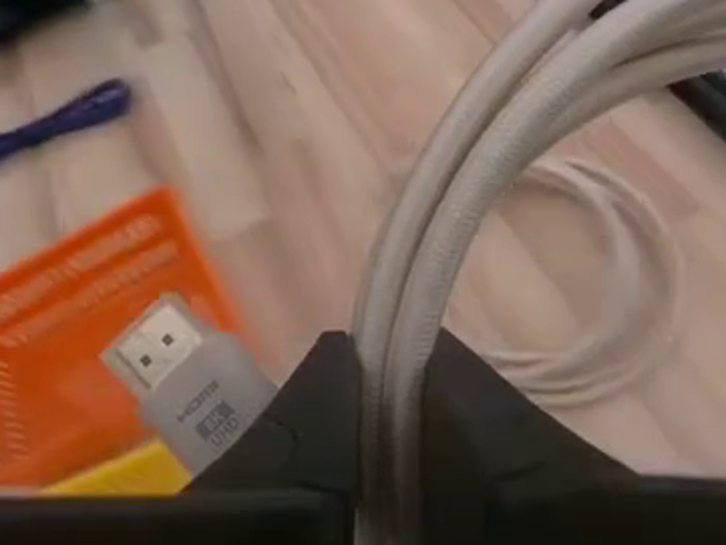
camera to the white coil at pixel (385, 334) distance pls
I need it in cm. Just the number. 9.8
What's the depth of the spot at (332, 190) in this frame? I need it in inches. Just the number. 16.3
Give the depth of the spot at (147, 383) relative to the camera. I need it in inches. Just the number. 4.4
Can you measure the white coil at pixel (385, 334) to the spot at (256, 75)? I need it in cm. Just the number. 41.3
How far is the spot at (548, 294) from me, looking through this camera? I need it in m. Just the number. 0.361
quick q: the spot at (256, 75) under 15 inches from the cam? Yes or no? No.
